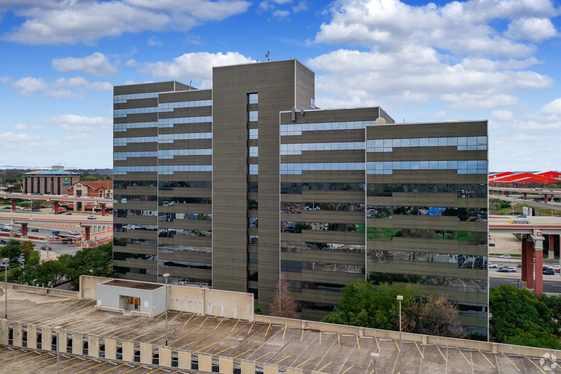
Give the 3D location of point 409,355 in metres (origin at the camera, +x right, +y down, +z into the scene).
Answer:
(12.97, 16.84, 39.91)

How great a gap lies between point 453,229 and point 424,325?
45.5 ft

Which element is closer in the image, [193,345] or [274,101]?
[193,345]

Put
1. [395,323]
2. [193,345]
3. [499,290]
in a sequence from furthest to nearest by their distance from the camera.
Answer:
[499,290], [395,323], [193,345]

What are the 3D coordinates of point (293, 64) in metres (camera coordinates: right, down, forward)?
(2.19, -20.62, 67.00)

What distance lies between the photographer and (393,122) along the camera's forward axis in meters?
74.6

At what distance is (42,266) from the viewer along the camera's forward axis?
75875 mm

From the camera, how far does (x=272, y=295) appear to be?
221 ft

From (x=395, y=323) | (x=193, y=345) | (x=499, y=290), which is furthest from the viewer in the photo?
(x=499, y=290)

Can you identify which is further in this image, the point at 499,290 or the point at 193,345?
the point at 499,290

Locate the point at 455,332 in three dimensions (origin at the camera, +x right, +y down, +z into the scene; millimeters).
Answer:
(22878, 18973, 52094)

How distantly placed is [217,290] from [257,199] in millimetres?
22978

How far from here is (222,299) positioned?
51.1 m

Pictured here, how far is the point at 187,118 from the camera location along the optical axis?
76812 millimetres

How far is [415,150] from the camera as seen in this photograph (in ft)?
190

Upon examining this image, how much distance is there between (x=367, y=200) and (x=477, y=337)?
23.8m

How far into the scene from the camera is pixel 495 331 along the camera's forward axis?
56.1 m

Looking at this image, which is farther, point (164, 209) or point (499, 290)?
point (164, 209)

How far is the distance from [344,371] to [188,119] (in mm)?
55408

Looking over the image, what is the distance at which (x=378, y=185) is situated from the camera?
59.6 meters

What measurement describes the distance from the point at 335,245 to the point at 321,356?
2460cm

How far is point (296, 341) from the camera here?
43.6 m

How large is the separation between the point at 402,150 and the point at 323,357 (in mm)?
32431
